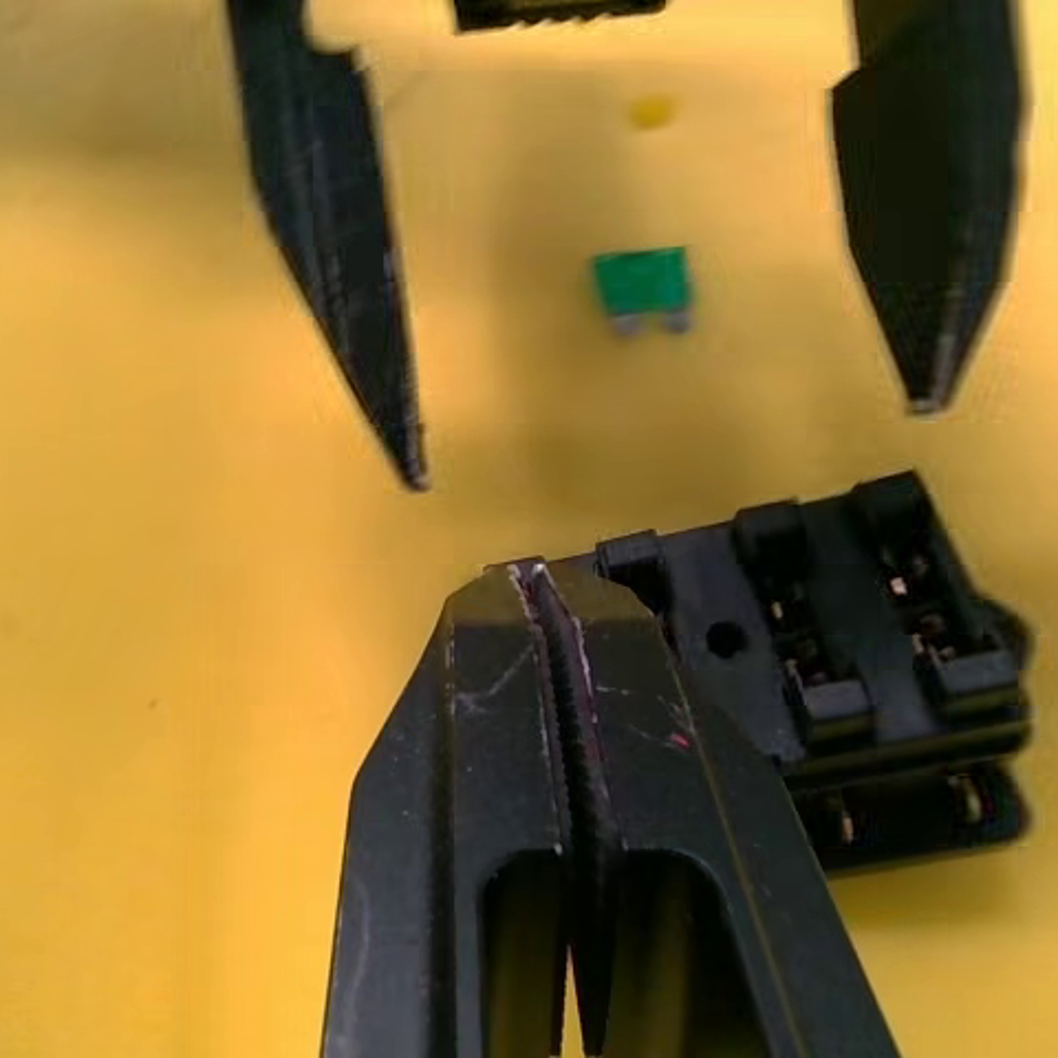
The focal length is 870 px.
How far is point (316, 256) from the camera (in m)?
0.107
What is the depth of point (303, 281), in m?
0.107
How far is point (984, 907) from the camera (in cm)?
11.3
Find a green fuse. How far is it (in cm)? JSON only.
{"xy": [642, 285], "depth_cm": 16.2}
